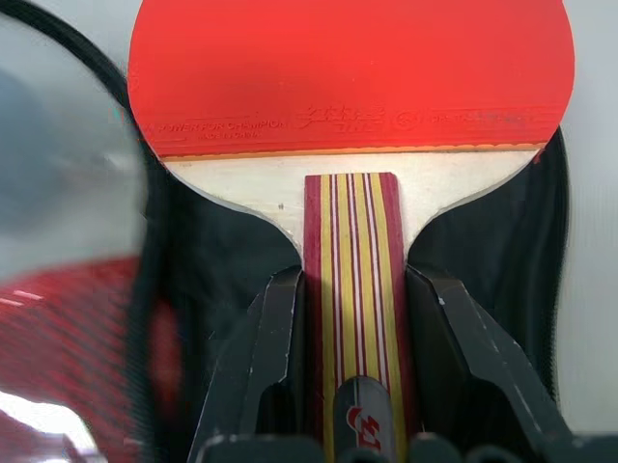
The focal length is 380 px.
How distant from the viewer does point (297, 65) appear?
0.114 m

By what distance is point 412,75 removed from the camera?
0.113 meters

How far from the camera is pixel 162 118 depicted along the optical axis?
0.112 m

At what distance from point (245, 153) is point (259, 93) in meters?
0.019

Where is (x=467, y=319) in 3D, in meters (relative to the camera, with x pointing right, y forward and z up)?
(0.029, 0.067, -0.016)

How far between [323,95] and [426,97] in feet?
0.100

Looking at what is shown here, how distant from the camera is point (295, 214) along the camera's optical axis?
97 mm

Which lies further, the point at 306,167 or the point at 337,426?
the point at 306,167

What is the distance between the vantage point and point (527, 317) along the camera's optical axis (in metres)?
0.132

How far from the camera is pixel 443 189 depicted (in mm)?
99

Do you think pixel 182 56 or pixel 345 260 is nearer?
pixel 345 260

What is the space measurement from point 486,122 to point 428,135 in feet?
0.057

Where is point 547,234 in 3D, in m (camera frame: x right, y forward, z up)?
(0.094, 0.146, -0.001)

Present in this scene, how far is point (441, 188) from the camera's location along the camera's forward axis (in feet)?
0.327

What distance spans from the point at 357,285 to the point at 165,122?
2.91 inches

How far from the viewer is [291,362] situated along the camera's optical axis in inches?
2.44

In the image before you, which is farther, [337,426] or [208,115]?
[208,115]

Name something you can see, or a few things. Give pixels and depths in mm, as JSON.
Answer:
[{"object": "paddle", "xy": [348, 88], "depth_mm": 113}]
